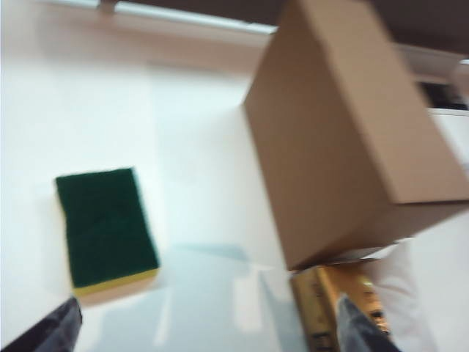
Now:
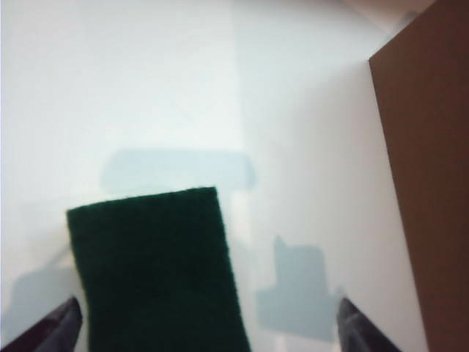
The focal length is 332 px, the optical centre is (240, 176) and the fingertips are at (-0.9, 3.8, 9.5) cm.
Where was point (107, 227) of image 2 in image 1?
[74, 185]
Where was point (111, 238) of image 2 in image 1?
[76, 190]
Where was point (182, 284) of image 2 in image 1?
[114, 212]
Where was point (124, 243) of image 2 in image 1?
[83, 192]
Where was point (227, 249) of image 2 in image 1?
[138, 197]
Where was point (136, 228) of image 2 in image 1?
[88, 186]
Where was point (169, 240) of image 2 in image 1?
[106, 192]
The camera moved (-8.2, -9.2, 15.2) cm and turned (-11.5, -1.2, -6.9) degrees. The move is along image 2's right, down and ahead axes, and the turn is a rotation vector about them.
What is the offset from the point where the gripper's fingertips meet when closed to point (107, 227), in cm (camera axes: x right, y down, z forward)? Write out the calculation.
In image 1: (74, 185)
Lens distortion: small
Without the rotation = (74, 185) rotated by (11.5, 1.2, 6.9) degrees = (83, 98)
Disparity in y = 98 − 227 = -129 px
Pixels from centre = 98 − 176 = -78 px
Depth = (focal length × move down − pixels from centre × move ahead) / disparity = (332 × (-9.2) − (-78) × 15.2) / (-129) = (-3054.4 − (-1185.6)) / (-129) = -1868.8 / (-129) = 14.5 cm
Right of the camera = (x − centre x) × depth / focal length = (107 − 240) × 14.5 / 332 = -5.8 cm
Down from the camera = (y − centre y) × depth / focal length = (227 − 176) × 14.5 / 332 = 2.2 cm
Offset = (right, down, depth) − fingertips = (-5.8, 2.2, 14.5) − (-0.9, 3.8, 9.5) = (-4.9, -1.6, 5.0) cm
Would closing now pinch that exact spot? no
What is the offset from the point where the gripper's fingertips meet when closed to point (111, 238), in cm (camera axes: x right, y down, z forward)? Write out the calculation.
In image 1: (76, 190)
Lens distortion: small
Without the rotation = (76, 190) rotated by (11.5, 1.2, 6.9) degrees = (85, 104)
Disparity in y = 104 − 238 = -134 px
Pixels from centre = 104 − 176 = -72 px
Depth = (focal length × move down − pixels from centre × move ahead) / disparity = (332 × (-9.2) − (-72) × 15.2) / (-134) = (-3054.4 − (-1094.4)) / (-134) = -1960 / (-134) = 14.6 cm
Right of the camera = (x − centre x) × depth / focal length = (111 − 240) × 14.6 / 332 = -5.7 cm
Down from the camera = (y − centre y) × depth / focal length = (238 − 176) × 14.6 / 332 = 2.7 cm
Offset = (right, down, depth) − fingertips = (-5.7, 2.7, 14.6) − (-0.9, 3.8, 9.5) = (-4.8, -1.1, 5.1) cm
Would closing now pinch that exact spot? no
